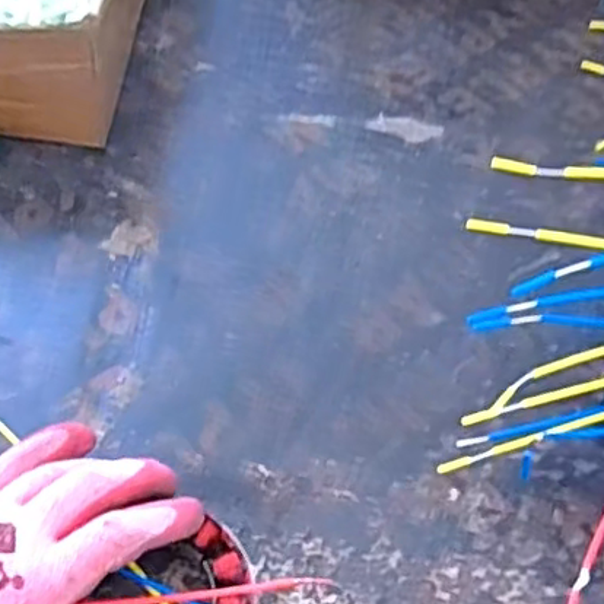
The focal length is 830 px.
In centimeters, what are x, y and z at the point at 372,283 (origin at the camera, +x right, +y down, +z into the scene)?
(3.7, -0.9, 47.5)

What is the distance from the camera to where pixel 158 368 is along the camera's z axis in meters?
0.432

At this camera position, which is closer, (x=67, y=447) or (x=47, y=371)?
(x=67, y=447)

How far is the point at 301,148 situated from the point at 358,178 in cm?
4.3

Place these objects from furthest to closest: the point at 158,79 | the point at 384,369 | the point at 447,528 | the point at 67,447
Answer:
1. the point at 158,79
2. the point at 384,369
3. the point at 447,528
4. the point at 67,447

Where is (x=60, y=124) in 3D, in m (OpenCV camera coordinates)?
(-0.147, -0.106, 0.496)

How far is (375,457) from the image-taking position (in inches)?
16.27

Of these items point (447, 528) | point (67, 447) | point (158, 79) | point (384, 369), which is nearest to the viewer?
point (67, 447)

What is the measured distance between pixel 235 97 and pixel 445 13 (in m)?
0.174

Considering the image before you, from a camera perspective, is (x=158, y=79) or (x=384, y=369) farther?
(x=158, y=79)

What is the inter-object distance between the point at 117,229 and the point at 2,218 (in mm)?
70

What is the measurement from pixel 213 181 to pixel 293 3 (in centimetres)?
18.3

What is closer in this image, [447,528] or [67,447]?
[67,447]

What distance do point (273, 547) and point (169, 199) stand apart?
0.733 ft

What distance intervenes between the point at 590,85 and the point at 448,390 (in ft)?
0.866

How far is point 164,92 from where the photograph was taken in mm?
555

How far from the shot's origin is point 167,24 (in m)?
0.596

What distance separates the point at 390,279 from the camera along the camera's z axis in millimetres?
478

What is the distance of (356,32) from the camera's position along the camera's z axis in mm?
608

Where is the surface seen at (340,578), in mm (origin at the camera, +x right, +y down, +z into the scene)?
(16, 126, 374)

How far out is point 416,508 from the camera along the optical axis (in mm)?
399

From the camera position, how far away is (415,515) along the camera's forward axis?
0.397 m

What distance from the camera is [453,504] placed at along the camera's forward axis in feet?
1.321
